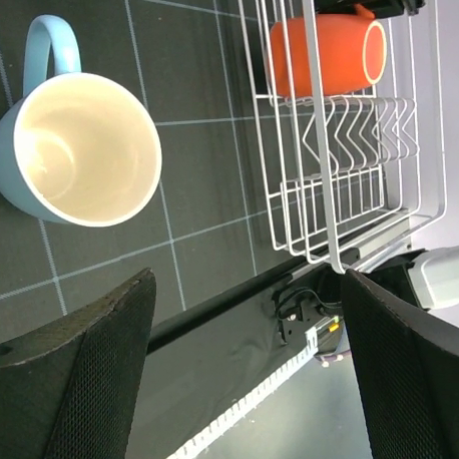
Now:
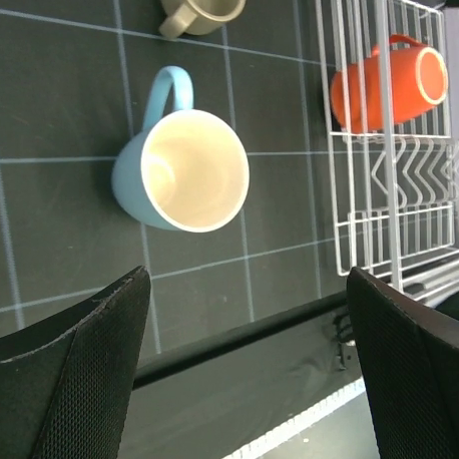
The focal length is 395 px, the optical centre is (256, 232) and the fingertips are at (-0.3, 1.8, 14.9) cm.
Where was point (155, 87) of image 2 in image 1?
[30, 44]
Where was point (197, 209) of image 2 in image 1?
[103, 195]
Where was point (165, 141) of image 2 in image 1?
[48, 113]
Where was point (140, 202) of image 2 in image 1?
[23, 194]
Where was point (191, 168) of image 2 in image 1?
[88, 145]
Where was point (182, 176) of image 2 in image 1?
[78, 155]
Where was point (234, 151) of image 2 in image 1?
[139, 123]
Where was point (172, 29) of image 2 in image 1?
out of view
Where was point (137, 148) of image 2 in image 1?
[10, 124]
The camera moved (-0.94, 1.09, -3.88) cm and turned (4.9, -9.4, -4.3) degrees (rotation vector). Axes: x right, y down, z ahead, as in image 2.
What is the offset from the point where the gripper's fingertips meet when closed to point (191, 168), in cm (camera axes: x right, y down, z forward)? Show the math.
In image 1: (88, 145)
Lens distortion: small, but the shift is too small to rely on once the turn is undone
Depth ≈ 33.4 cm
Right of the camera = (x − centre x) × depth / focal length = (191 − 256) × 33.4 / 395 = -5.5 cm
Down from the camera = (y − centre y) × depth / focal length = (168 − 232) × 33.4 / 395 = -5.4 cm
From the fingertips = (right, down, depth) − fingertips = (-5.5, -5.4, 33.4) − (-0.3, 1.8, 14.9) = (-5.2, -7.2, 18.5) cm
Would the fingertips close on that exact spot? no
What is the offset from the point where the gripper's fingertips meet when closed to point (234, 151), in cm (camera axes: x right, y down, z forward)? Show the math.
In image 1: (139, 123)
Lens distortion: small
With the camera's turn undone = (139, 123) rotated by (-4.9, 9.4, 4.3) degrees = (215, 156)
Parallax in x = 215 − 234 = -19 px
Pixels from centre = 215 − 256 = -41 px
Depth = (focal length × move right − pixels from centre × move ahead) / parallax = (395 × (-0.94) − (-41) × (-3.88)) / (-19) = (-371.3 − 159.08) / (-19) = -530.38 / (-19) = 27.9 cm
Right of the camera = (x − centre x) × depth / focal length = (234 − 256) × 27.9 / 395 = -1.6 cm
Down from the camera = (y − centre y) × depth / focal length = (151 − 232) × 27.9 / 395 = -5.7 cm
From the fingertips = (right, down, depth) − fingertips = (-1.6, -5.7, 27.9) − (-0.3, 1.8, 14.9) = (-1.3, -7.5, 13.0) cm
Would the fingertips close on that exact spot? no
